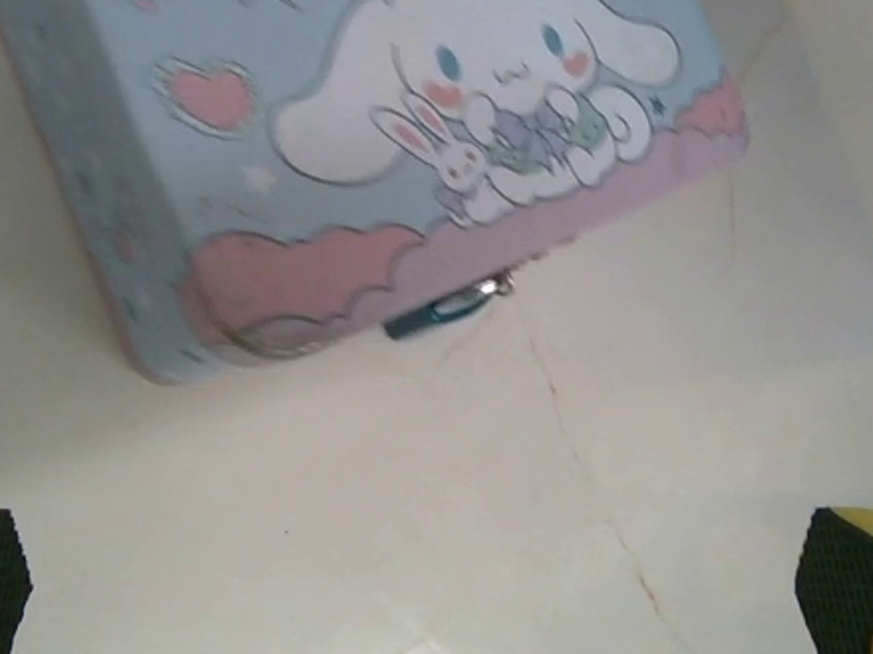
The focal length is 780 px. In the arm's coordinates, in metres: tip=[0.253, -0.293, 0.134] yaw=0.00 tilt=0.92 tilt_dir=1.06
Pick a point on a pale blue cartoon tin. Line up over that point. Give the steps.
Pale blue cartoon tin: at (354, 42)
Going straight down, the gripper lands at: (151, 536)
Gap right in the image ~ 0.013 m
Gap up in the image ~ 0.096 m
Image right, in the arm's axes = (cos(yaw), sin(yaw)) = (cos(0.00), sin(0.00)) = (1.000, 0.000)
Image up, in the arm's axes = (-sin(yaw), cos(yaw)) = (0.000, 1.000)
Move = gap right * image right + gap up * image up = 0.013 * (1.000, 0.000) + 0.096 * (0.000, 1.000) = (0.013, 0.096) m
Target = tip + move = (0.253, -0.293) + (0.013, 0.096) = (0.266, -0.197) m
Length of the move = sqrt(0.013**2 + 0.096**2) = 0.097 m
Lined up before moving (within 0.02 m)? 0.097 >= 0.02, so no
